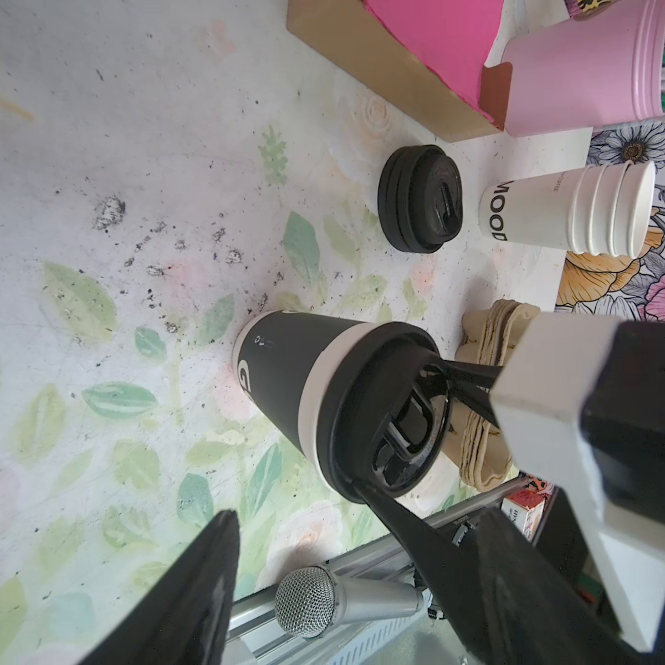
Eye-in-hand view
- Which direction, right or left, would a robot push the black-printed paper cup at (285, 374) to get it to the round black lid at (390, 414)?
- right
- Horizontally speaking, would a leftward step take the gripper away from the brown cardboard square at (377, 69)?
- yes
- To land on the brown cardboard square at (377, 69), should the black-printed paper cup at (285, 374) move up or down on screen?
- up
- Does 7in of forward motion undershoot the brown cardboard square at (377, 69), in terms of where the gripper's fingertips end up?
- yes
- Depth check: is the round black lid at (390, 414) closer to or farther from the camera than the brown cardboard square at (377, 69) is? Answer closer or farther.
- closer
